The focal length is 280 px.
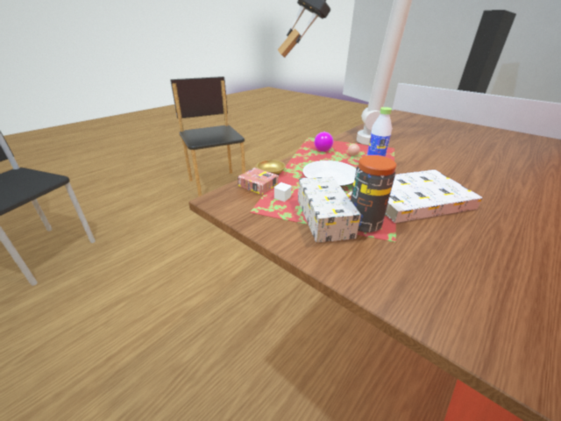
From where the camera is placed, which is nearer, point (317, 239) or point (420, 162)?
point (317, 239)

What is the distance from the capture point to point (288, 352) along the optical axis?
48.61 inches

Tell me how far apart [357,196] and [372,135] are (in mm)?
354

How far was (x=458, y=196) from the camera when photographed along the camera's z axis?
68.5cm

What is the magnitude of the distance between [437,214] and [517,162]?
539mm

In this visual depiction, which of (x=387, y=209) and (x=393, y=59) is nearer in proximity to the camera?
(x=387, y=209)

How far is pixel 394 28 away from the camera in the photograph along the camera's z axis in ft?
2.857

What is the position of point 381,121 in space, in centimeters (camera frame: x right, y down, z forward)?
(29.3, -25.7, 81.3)

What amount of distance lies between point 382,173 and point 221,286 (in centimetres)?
123.4

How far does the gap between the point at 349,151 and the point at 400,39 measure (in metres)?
0.374

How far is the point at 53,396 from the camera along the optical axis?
1076mm

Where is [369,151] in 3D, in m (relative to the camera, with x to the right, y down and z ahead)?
(0.275, -0.183, 0.870)

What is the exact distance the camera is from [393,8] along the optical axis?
33.78 inches

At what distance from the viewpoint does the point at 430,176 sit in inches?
30.39

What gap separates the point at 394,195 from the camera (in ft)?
2.243

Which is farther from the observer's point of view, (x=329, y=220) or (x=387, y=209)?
(x=387, y=209)

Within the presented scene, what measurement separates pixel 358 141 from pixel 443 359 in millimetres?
837

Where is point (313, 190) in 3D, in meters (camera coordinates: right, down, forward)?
(0.074, -0.045, 0.635)

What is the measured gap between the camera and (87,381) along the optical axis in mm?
1120

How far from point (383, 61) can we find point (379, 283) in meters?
0.773

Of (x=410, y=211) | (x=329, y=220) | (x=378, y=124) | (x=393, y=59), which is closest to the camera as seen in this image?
(x=329, y=220)

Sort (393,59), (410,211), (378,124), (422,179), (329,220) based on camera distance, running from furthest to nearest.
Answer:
(393,59)
(378,124)
(422,179)
(410,211)
(329,220)

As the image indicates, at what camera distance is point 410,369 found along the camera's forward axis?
3.869ft
